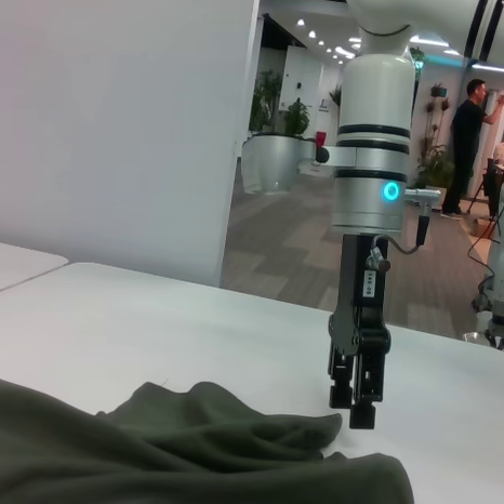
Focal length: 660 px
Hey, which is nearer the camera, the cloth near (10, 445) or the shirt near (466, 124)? the cloth
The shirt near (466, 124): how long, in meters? 0.478 meters
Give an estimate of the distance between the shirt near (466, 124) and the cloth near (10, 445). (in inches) 198.8 inches
